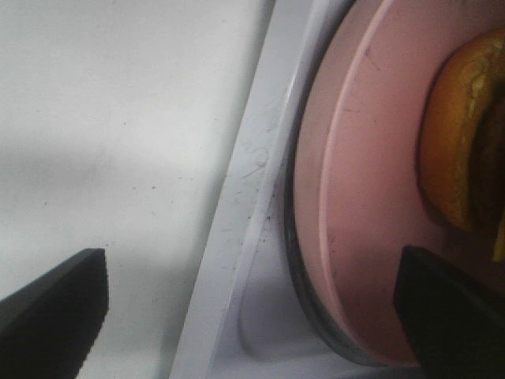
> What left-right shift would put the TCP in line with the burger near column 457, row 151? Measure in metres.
right 0.101 metres
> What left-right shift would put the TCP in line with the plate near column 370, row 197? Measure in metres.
right 0.061 metres
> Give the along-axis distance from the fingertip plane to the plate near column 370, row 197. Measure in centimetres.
roughly 8.0 centimetres
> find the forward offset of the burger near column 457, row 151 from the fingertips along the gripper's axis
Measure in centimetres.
roughly 8.0 centimetres
